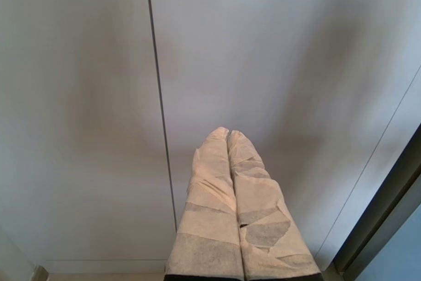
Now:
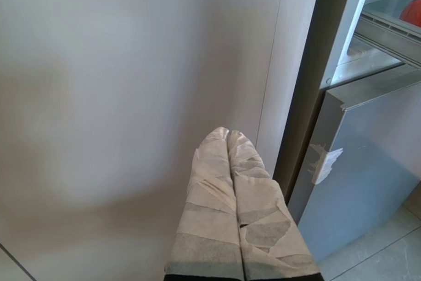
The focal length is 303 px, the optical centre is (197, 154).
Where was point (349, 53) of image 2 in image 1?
out of view
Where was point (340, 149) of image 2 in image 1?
out of view
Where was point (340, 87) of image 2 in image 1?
out of view
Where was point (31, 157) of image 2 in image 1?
[215, 79]
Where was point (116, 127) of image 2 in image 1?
[279, 74]
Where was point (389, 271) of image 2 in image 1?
out of view
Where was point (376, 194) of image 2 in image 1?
out of view
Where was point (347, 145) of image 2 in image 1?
out of view
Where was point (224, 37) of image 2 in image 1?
[395, 17]
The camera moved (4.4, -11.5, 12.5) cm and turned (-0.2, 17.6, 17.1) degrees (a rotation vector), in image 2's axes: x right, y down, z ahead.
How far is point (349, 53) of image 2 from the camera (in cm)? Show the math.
Same point in image 1: out of view, so can't triangulate
Depth ~ 51.5 cm
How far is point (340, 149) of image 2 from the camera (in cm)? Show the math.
Same point in image 1: out of view, so can't triangulate
Depth ~ 57.4 cm
